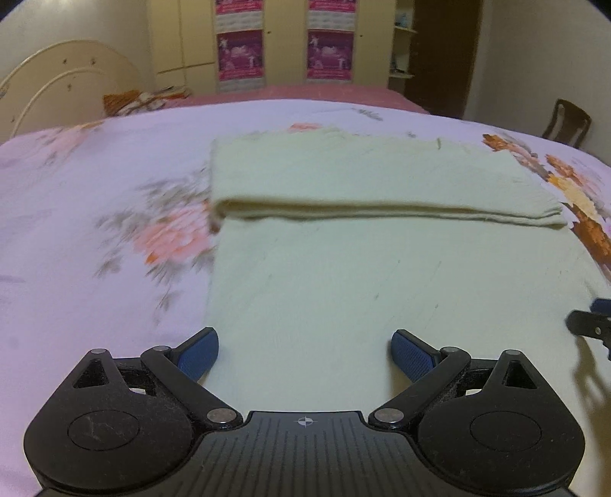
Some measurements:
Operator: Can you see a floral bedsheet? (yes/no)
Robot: Yes.
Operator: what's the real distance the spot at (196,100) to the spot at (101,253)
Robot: ~196.1 centimetres.
